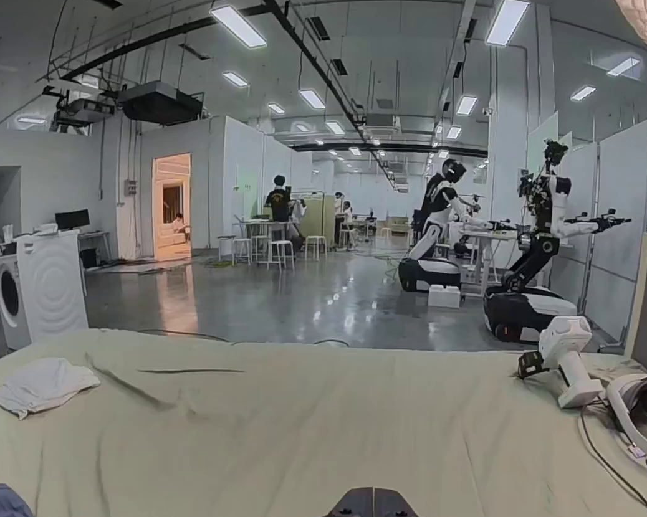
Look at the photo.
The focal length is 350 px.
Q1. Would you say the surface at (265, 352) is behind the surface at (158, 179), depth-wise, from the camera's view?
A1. no

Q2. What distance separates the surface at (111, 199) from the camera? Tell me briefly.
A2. Maybe 6.54m.

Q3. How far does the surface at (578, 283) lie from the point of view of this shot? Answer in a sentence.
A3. I'd say 2.91m.

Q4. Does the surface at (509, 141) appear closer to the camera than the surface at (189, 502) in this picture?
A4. no

